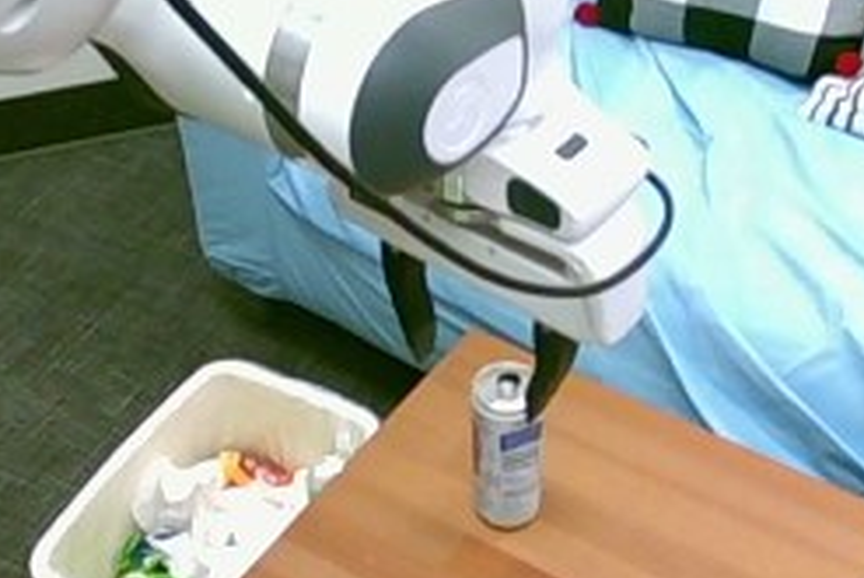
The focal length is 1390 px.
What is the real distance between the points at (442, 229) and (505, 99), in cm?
16.2
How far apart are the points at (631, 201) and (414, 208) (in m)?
0.127
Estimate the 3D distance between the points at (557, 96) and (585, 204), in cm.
5.9
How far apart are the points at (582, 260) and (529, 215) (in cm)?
3.5
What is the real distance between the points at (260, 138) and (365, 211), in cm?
18.9
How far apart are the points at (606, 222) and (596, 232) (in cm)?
0.9
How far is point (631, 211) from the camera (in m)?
0.703
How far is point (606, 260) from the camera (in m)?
0.692
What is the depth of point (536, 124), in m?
0.678
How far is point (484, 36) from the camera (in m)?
0.575
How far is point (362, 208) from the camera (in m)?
0.800
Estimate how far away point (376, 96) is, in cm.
56.0
